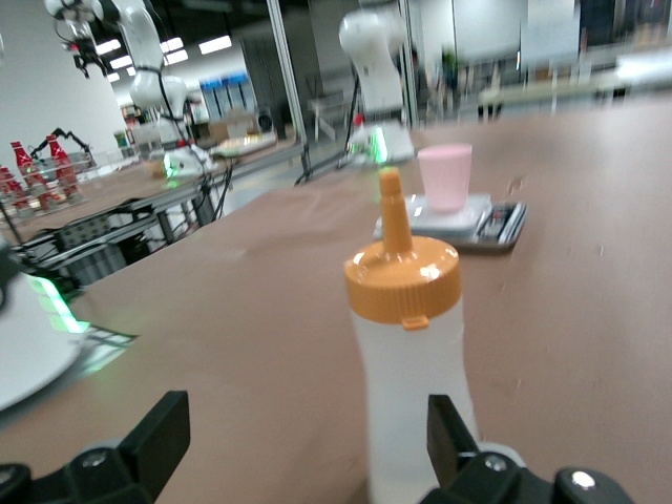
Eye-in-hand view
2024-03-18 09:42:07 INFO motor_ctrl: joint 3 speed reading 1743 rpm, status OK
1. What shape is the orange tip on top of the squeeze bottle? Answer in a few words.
A narrow, tapered cone
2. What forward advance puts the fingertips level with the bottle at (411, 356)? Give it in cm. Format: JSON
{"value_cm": 1.8}
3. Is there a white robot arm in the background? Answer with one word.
Yes
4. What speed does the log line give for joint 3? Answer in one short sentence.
The log gives a speed of 1743 rpm for joint 3.
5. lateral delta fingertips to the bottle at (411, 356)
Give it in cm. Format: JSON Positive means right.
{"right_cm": 4.3}
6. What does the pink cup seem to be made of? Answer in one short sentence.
It seems to be made of plastic.
